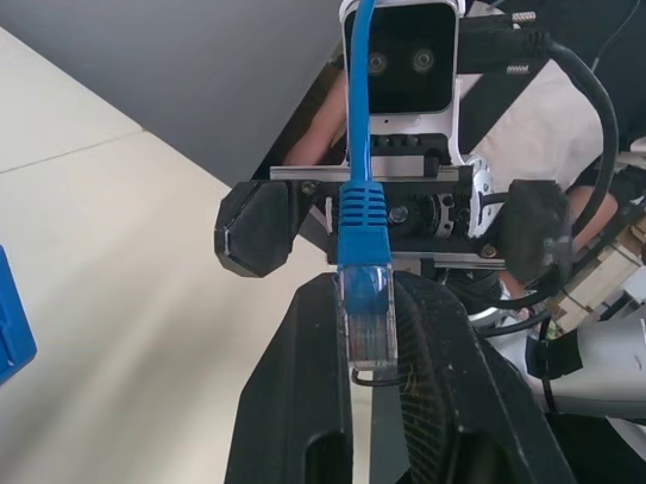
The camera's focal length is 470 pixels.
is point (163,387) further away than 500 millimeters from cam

No

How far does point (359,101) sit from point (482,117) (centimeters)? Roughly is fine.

78 centimeters

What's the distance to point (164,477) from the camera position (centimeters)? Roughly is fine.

29 centimeters

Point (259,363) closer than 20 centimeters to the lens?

Yes

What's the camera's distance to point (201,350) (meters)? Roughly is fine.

0.40 meters

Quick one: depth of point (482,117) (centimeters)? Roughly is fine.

83 centimeters

